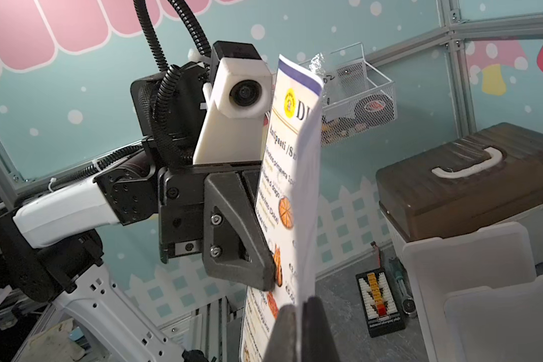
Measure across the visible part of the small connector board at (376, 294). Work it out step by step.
Physical size ≈ 13.2 cm
Edges: (369, 270), (388, 332)
Size in the image = √((388 - 369)² + (332 - 270)²) = 65 px
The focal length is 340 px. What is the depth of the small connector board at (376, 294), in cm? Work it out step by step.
Distance from the camera = focal length × physical size / size in the image = 340 × 13.2 / 65 = 69.0 cm
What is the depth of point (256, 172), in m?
0.240
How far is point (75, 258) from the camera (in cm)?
46.2
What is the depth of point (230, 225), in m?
0.228
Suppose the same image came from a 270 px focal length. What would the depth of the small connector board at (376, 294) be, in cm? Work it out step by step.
Distance from the camera = focal length × physical size / size in the image = 270 × 13.2 / 65 = 54.8 cm
